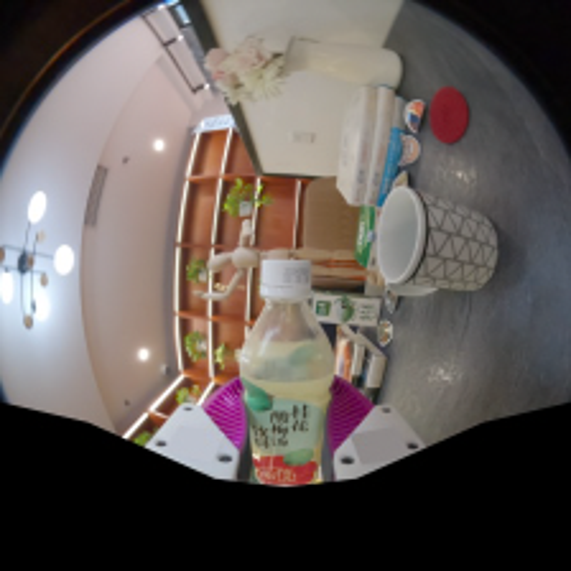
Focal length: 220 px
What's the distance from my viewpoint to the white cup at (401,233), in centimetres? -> roughly 17.6 cm
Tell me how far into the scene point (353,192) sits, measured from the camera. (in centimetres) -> roughly 34.9 cm
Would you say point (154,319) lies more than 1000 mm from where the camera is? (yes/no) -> yes
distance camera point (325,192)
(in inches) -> roughly 38.2 in
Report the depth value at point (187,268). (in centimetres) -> roughly 250.8 cm
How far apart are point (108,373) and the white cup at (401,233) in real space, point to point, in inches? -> roughly 88.1 in
